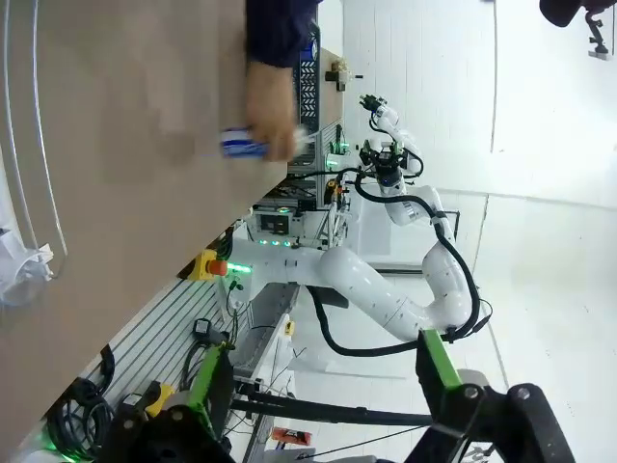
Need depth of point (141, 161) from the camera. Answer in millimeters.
Close to 421mm.
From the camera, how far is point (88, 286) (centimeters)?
34cm, roughly.
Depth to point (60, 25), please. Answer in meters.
Estimated at 0.23m.
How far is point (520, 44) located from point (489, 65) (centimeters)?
roughly 59cm
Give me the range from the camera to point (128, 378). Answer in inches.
24in, roughly.
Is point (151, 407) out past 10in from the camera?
Yep
